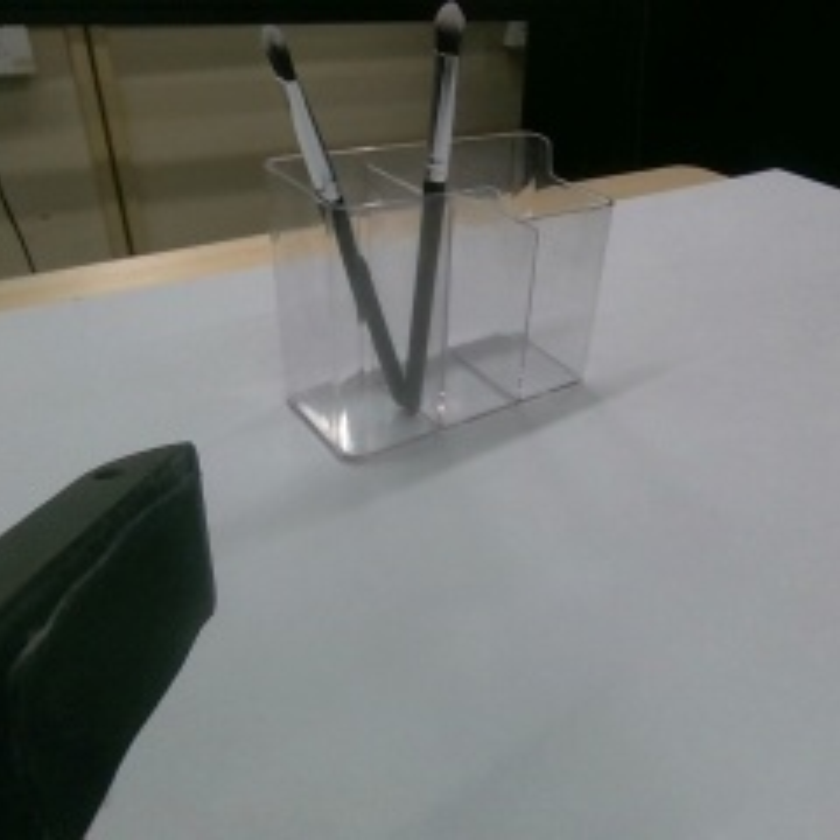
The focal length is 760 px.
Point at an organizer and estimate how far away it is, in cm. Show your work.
Location: (509, 302)
Edge pixels: (277, 310), (601, 279)
Apparent size = √((601 - 277)² + (310 - 279)²) = 325 px
Real size ≈ 13.4 cm
Distance from the camera = focal length × real size / apparent size = 760 × 13.4 / 325 = 31.3 cm
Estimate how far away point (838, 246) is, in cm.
54.0
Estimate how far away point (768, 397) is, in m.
0.359
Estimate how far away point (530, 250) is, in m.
0.291
